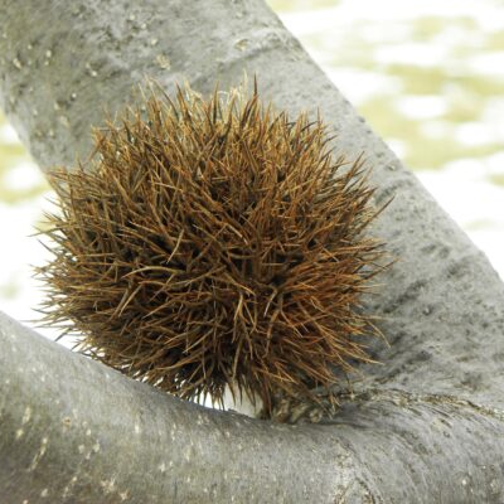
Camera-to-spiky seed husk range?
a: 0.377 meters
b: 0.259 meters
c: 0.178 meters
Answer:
b: 0.259 meters
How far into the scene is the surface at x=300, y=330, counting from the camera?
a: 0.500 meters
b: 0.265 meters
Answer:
b: 0.265 meters
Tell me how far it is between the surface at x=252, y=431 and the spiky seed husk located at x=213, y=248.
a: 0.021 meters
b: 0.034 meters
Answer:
b: 0.034 meters
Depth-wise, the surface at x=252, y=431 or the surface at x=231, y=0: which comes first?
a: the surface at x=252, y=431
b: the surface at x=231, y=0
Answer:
a: the surface at x=252, y=431
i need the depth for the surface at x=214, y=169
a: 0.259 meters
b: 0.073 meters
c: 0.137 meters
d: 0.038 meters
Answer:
a: 0.259 meters
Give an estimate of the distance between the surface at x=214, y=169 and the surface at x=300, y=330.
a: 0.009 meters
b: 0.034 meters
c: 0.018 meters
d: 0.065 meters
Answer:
b: 0.034 meters
